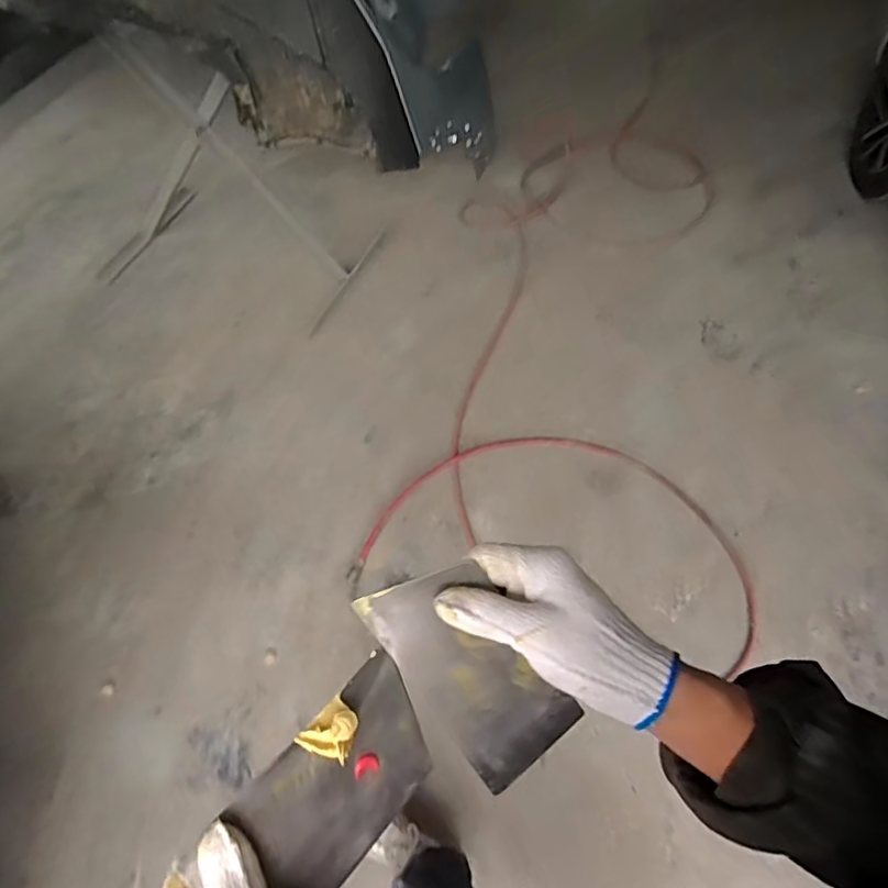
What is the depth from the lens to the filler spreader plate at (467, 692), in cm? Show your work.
Edge pixels: (391, 586), (524, 772)
Actual span parallel to the image plane: about 13.9 cm
Span in pixels = sqrt((524 - 391)^2 + (772 - 586)^2) = 229 px
Focal length: about 610 px
Distance from the camera = focal length * actual span / span in pixels = 610 * 13.9 / 229 = 37.0 cm
